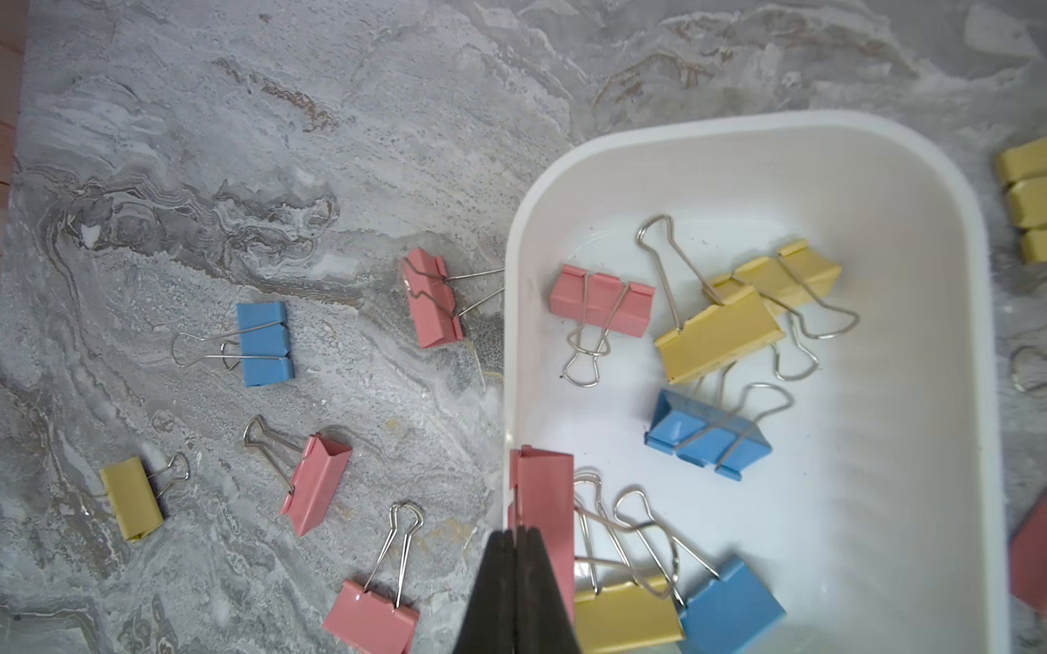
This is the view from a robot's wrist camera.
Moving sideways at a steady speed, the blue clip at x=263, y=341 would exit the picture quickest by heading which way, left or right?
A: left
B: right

A

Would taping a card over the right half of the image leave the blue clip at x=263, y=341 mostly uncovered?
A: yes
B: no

A

